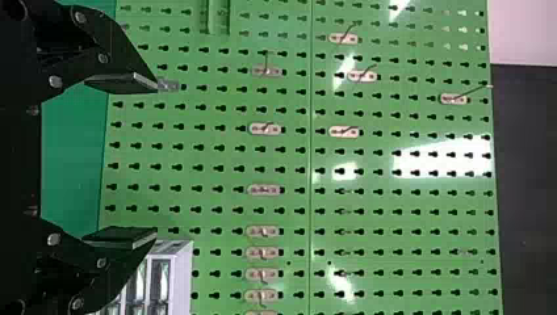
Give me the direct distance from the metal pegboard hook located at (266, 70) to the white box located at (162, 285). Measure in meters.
0.512
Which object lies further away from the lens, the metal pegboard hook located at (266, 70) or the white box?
metal pegboard hook
